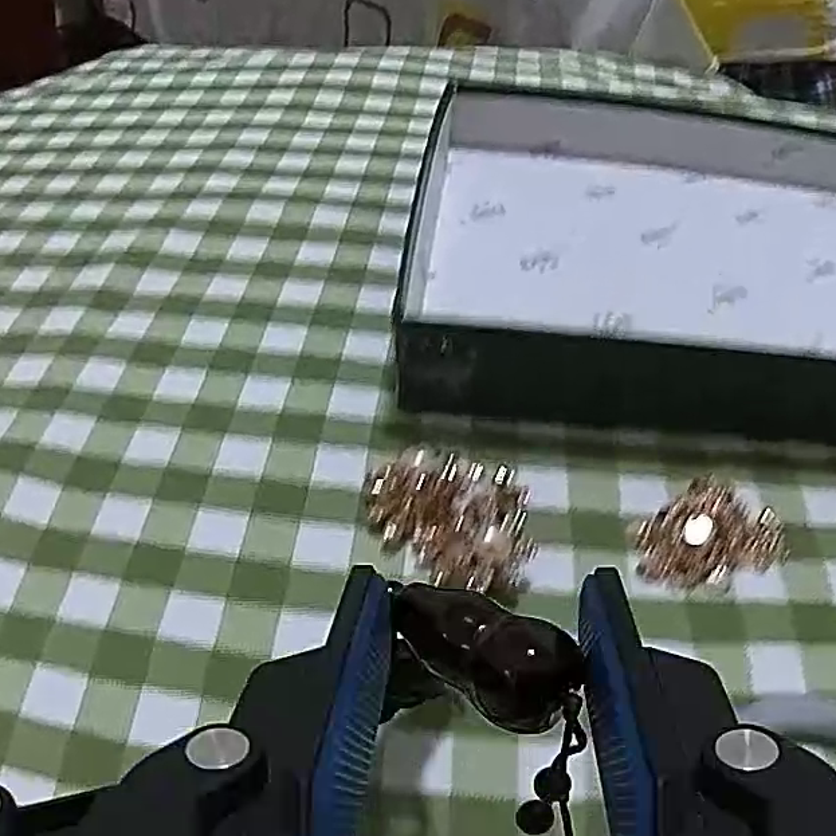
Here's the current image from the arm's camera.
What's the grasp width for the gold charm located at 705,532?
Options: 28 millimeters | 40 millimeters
28 millimeters
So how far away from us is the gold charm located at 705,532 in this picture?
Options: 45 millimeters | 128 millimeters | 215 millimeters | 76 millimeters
215 millimeters
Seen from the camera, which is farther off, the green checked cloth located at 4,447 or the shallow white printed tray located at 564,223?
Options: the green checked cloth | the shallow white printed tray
the shallow white printed tray
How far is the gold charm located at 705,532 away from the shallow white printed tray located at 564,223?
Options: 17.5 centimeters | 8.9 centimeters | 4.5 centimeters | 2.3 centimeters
17.5 centimeters
